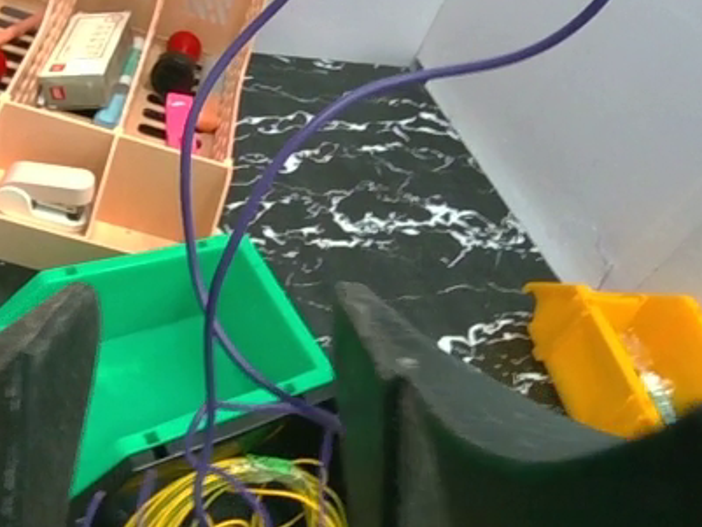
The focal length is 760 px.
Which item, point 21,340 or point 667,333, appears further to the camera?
point 667,333

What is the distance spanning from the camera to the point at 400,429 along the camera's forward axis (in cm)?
8.0

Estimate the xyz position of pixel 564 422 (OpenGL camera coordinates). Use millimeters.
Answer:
(21, -16, -81)

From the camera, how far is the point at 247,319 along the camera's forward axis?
0.499 m

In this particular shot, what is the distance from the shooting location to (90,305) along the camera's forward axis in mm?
129

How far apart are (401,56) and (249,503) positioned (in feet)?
2.147

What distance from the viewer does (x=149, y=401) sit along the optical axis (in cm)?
47.9

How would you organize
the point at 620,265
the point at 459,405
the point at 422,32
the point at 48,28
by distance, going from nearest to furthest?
the point at 459,405
the point at 48,28
the point at 620,265
the point at 422,32

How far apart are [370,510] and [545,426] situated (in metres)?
0.030

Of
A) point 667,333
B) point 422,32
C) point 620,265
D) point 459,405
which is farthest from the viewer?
point 422,32

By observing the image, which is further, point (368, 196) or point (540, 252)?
point (540, 252)

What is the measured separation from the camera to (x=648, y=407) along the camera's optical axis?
560 mm

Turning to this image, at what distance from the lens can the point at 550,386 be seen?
0.647 meters

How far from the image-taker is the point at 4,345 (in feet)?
0.334

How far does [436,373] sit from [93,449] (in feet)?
1.298

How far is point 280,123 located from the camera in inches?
29.21

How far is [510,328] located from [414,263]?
0.097 m

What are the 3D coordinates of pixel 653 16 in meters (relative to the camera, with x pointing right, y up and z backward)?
(0.264, 0.219, -0.693)

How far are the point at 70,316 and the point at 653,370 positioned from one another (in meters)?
0.637

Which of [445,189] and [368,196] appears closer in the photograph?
[368,196]

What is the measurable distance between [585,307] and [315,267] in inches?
8.28

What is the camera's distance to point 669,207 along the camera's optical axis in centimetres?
69.4

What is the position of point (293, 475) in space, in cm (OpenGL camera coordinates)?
(-3.4, -11.9, -43.7)
